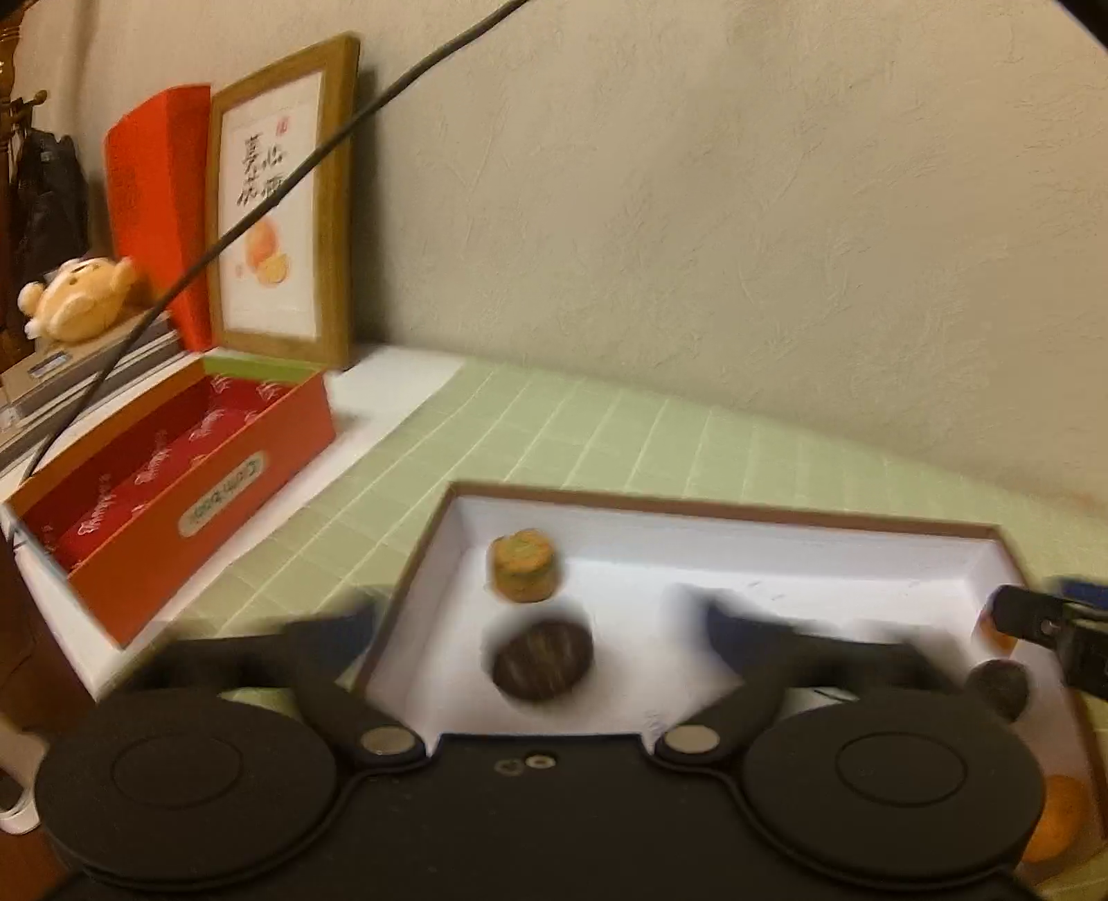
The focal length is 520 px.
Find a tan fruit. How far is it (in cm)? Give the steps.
Position in the image: (523, 573)
Opposite edges: (520, 531), (527, 603)
Span in the image = sqrt((527 - 520)^2 + (603 - 531)^2) = 72 px
Real span: about 3.6 cm
Distance = focal length * real span / span in the image = 520 * 3.6 / 72 = 26.0 cm
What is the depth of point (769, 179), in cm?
32.0
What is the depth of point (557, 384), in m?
0.44
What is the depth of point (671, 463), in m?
0.35
